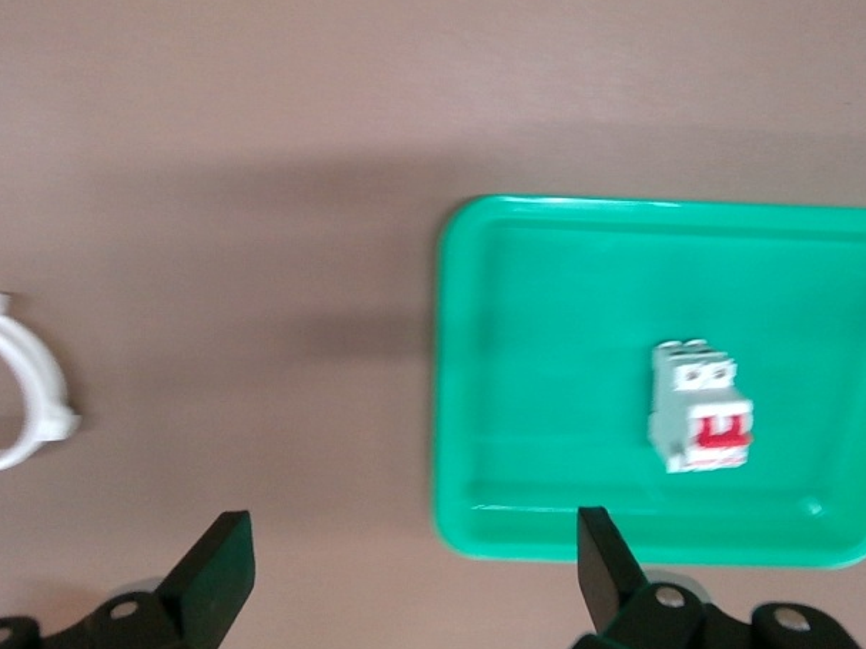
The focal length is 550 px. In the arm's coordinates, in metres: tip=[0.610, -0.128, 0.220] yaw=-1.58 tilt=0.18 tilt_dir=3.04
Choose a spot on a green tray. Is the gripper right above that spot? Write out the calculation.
Green tray: at (491, 401)
Going straight down, the gripper lands at: (436, 320)
Offset right in the image ≈ 0.038 m
Offset up in the image ≈ -0.070 m
Image right, in the arm's axes = (cos(yaw), sin(yaw)) = (cos(-1.58), sin(-1.58)) = (-0.009, -1.000)
Image up, in the arm's axes = (-sin(yaw), cos(yaw)) = (1.000, -0.009)
Move = offset right × image right + offset up × image up = 0.038 × (-0.009, -1.000) + (-0.070) × (1.000, -0.009) = (-0.070, -0.037) m
New position = tip + move = (0.610, -0.128) + (-0.070, -0.037) = (0.540, -0.165) m
Length of the move = √((-0.070)² + (-0.037)²) = 0.079 m
Lined up (within 0.02 m)? 0.079 ≥ 0.02, so no
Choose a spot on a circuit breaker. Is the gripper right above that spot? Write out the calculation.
Circuit breaker: at (699, 407)
Going straight down, the gripper lands at: (436, 320)
Offset right in the image ≈ 0.158 m
Offset up in the image ≈ -0.045 m
Image right, in the arm's axes = (cos(yaw), sin(yaw)) = (cos(-1.58), sin(-1.58)) = (-0.009, -1.000)
Image up, in the arm's axes = (-sin(yaw), cos(yaw)) = (1.000, -0.009)
Move = offset right × image right + offset up × image up = 0.158 × (-0.009, -1.000) + (-0.045) × (1.000, -0.009) = (-0.046, -0.158) m
New position = tip + move = (0.610, -0.128) + (-0.046, -0.158) = (0.564, -0.286) m
Length of the move = √((-0.046)² + (-0.158)²) = 0.165 m
Lined up (within 0.02 m)? 0.165 ≥ 0.02, so no
